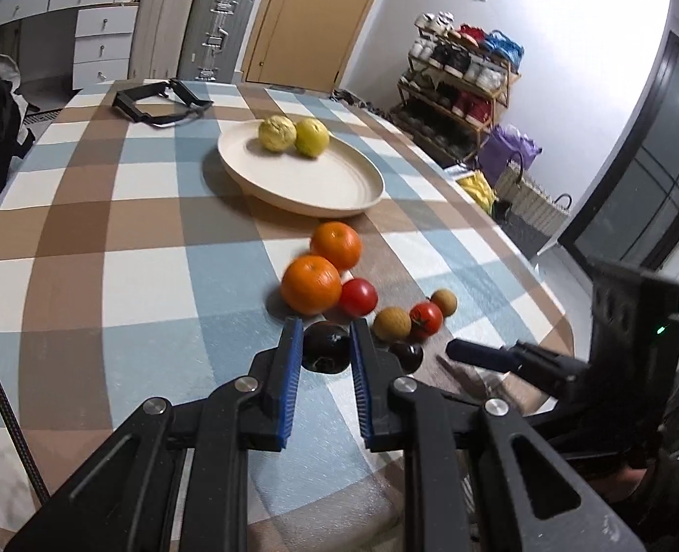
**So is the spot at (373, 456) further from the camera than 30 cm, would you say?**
Nope

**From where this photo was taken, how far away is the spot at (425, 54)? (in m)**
1.622 m

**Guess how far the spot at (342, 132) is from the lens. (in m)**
0.582 m

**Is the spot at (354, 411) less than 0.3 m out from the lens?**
Yep

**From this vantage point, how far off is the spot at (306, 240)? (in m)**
0.310 m

